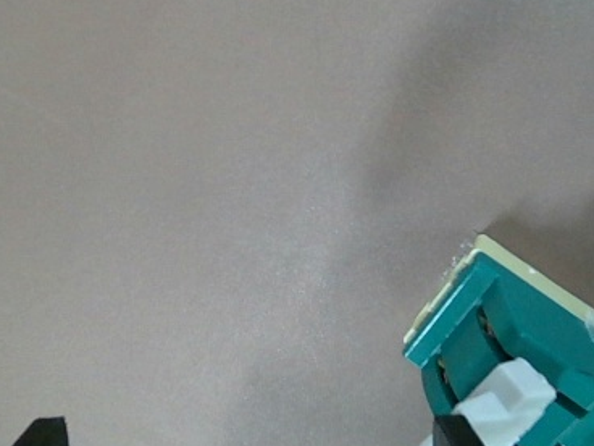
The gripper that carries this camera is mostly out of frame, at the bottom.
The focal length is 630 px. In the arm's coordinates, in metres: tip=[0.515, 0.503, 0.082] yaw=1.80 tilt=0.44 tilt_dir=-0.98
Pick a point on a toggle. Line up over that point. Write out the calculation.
Toggle: at (502, 401)
Spot straight below the gripper: (349, 304)
Offset right in the picture ≈ 0.061 m
Offset up in the picture ≈ 0.004 m
Picture right, in the arm's axes = (cos(yaw), sin(yaw)) = (cos(1.80), sin(1.80)) = (-0.227, 0.974)
Picture up, in the arm's axes = (-sin(yaw), cos(yaw)) = (-0.974, -0.227)
Move = offset right × picture right + offset up × picture up = 0.061 × (-0.227, 0.974) + 0.004 × (-0.974, -0.227) = (-0.018, 0.059) m
New position = tip + move = (0.515, 0.503) + (-0.018, 0.059) = (0.497, 0.562) m
Length of the move = √((-0.018)² + 0.059²) = 0.062 m
Lined up already (within 0.02 m)? 0.062 ≥ 0.02, so no
